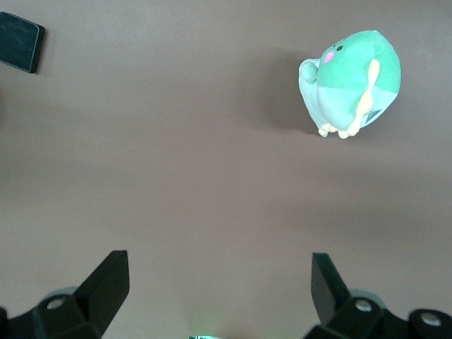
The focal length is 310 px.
**Based on this wrist cam shot, is the green plush dinosaur located at column 348, row 86 left of where the TCP is now? Yes or no?**
No

**Would the green plush dinosaur located at column 348, row 86 remain out ahead of the end effector after it moves 22 in forward? Yes or no?**
No

**Up-down offset from the TCP line to the green plush dinosaur located at column 348, row 86, per the wrist camera? Tell me briefly.**
Move 4.2 in up.

